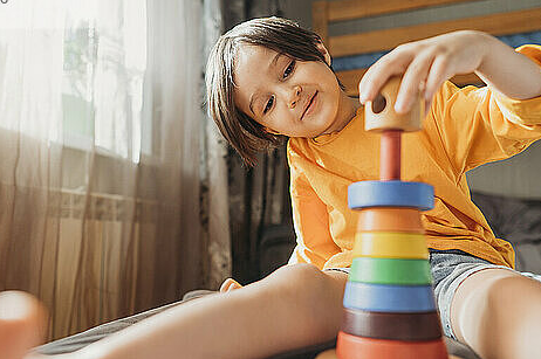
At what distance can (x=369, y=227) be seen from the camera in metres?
0.52

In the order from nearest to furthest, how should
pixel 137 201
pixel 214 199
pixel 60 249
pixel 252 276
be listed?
pixel 60 249 → pixel 137 201 → pixel 214 199 → pixel 252 276

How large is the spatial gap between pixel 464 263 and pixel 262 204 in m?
1.73

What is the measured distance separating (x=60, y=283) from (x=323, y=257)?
0.64 metres

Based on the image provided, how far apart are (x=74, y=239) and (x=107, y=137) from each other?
0.93 feet

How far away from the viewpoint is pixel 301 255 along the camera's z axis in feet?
3.61

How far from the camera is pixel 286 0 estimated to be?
3142mm

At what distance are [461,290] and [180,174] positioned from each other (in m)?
1.23

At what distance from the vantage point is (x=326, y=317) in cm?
65

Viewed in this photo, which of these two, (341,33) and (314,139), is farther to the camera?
(341,33)

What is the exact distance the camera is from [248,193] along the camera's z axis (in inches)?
94.2

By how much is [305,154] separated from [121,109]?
2.13 feet

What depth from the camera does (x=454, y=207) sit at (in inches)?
37.5

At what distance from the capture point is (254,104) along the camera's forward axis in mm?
985

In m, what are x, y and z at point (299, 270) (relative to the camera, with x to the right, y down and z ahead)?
(0.03, 0.10, 0.66)

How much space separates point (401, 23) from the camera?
10.4 feet

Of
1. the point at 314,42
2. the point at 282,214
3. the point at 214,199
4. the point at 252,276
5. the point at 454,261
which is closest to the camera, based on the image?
the point at 454,261

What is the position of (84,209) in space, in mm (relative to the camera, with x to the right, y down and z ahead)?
(-441, 72, 1360)

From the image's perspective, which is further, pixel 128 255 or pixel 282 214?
pixel 282 214

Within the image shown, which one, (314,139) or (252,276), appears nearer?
(314,139)

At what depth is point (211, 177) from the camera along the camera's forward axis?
6.33ft

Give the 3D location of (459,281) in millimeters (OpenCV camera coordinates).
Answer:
(230, 124, 696)

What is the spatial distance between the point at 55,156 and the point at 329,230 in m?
0.63
